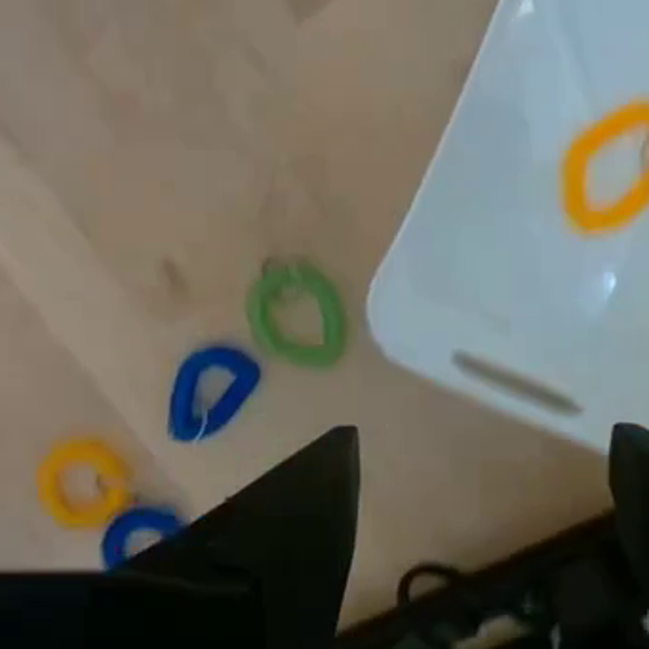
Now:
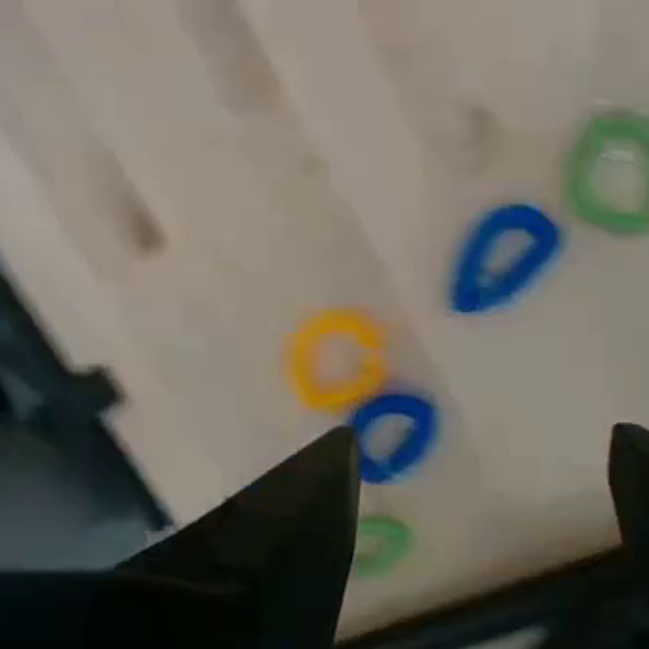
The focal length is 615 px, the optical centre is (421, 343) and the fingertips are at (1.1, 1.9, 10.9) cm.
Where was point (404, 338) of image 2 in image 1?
[140, 462]
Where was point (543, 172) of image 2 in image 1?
[237, 316]
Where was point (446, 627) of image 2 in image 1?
out of view
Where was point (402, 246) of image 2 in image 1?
[123, 385]
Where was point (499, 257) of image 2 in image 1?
[207, 392]
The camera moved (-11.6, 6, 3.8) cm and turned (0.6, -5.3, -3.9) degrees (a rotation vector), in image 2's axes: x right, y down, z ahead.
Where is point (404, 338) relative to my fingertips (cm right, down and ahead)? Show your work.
In image 1: (140, 462)
Lens distortion: small
Corrected for the turn = (140, 462) rotated by (-0.6, 5.3, 3.9) degrees = (198, 447)
Parallax in x = 198 - 404 = -206 px
Pixels from centre = 198 - 421 = -223 px
Depth = (focal length × move right - pixels from centre × move ahead) / parallax = (615 × (-11.6) - (-223) × 3.8) / (-206) = (-7134 - (-847.4)) / (-206) = -6286.6 / (-206) = 30.5 cm
Right of the camera = (x - centre x) × depth / focal length = (404 - 421) × 30.5 / 615 = -0.8 cm
Down from the camera = (y - centre y) × depth / focal length = (338 - 343) × 30.5 / 615 = -0.2 cm
Offset = (right, down, depth) - fingertips = (-0.8, -0.2, 30.5) - (1.1, 1.9, 10.9) = (-1.9, -2.1, 19.6) cm
Would the fingertips close on that exact spot? no
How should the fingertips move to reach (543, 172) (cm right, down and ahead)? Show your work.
In image 1: (237, 316)
Lens distortion: small
Corrected for the turn = (237, 316) rotated by (-0.6, 5.3, 3.9) degrees = (299, 313)
Parallax in x = 299 - 543 = -244 px
Pixels from centre = 299 - 421 = -122 px
Depth = (focal length × move right - pixels from centre × move ahead) / parallax = (615 × (-11.6) - (-122) × 3.8) / (-244) = (-7134 - (-463.6)) / (-244) = -6670.4 / (-244) = 27.3 cm
Right of the camera = (x - centre x) × depth / focal length = (543 - 421) × 27.3 / 615 = 5.4 cm
Down from the camera = (y - centre y) × depth / focal length = (172 - 343) × 27.3 / 615 = -7.6 cm
Offset = (right, down, depth) - fingertips = (5.4, -7.6, 27.3) - (1.1, 1.9, 10.9) = (4.3, -9.5, 16.4) cm
Would the fingertips close on that exact spot? no
